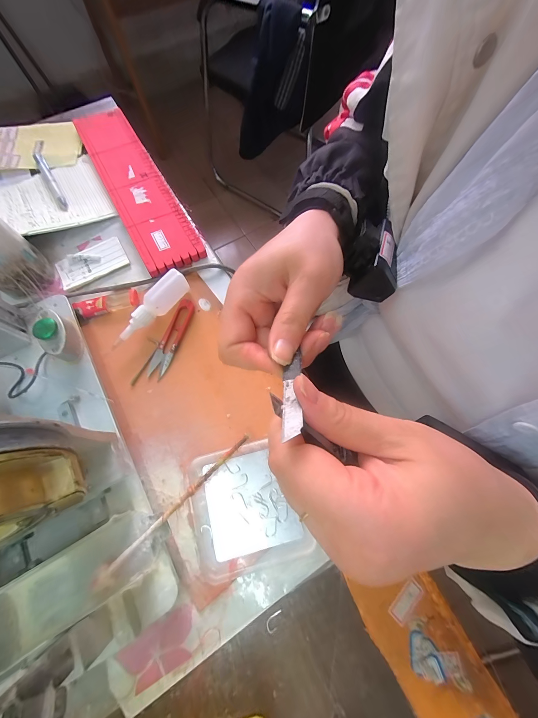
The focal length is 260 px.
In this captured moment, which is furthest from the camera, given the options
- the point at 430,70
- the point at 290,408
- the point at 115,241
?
the point at 115,241

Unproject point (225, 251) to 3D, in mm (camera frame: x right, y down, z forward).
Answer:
(-203, -506, 1215)

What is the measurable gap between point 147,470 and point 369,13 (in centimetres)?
133.8

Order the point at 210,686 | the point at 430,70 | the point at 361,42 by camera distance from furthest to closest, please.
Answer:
the point at 361,42, the point at 210,686, the point at 430,70

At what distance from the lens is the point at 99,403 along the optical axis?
270 millimetres

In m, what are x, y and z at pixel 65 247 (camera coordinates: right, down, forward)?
(-0.282, -0.154, 0.357)

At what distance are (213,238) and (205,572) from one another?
1.19 meters

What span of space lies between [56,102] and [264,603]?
183.6 cm

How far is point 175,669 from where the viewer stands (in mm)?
221

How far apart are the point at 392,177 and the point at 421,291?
0.08 metres

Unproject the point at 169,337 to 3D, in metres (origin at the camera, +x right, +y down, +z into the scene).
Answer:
(-0.120, -0.026, 0.311)

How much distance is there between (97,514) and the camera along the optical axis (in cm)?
23.2

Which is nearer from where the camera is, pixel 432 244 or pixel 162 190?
pixel 432 244

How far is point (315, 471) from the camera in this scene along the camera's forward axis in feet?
0.35

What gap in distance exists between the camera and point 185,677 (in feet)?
0.72

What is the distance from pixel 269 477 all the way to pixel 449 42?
12.79 inches

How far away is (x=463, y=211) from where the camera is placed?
14.7cm

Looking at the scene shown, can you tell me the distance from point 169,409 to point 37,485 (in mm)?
153

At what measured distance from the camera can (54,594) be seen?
0.22 meters

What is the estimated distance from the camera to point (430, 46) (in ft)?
0.46

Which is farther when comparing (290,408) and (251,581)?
(251,581)

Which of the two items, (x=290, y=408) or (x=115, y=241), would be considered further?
(x=115, y=241)

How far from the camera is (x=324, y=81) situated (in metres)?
0.83
